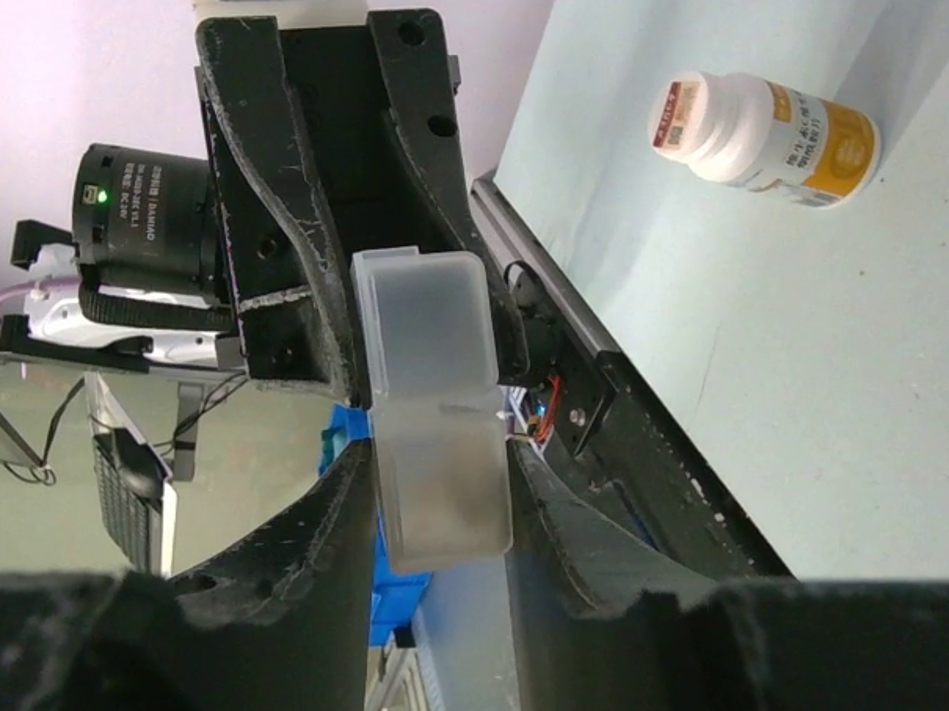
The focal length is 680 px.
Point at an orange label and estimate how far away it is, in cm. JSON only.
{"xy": [843, 151], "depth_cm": 31.7}
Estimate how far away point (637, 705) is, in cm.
5.1
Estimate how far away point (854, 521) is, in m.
0.321
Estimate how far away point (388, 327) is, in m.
0.116
